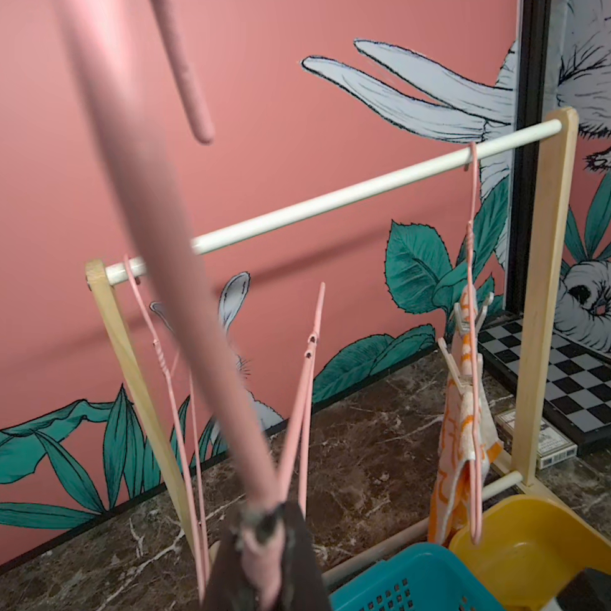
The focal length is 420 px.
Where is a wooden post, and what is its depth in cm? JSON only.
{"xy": [554, 169], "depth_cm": 39.9}
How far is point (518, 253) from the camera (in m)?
0.900
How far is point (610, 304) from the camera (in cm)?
77.7
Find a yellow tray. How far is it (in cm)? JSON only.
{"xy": [537, 546], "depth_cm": 49.9}
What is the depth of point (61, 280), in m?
0.571
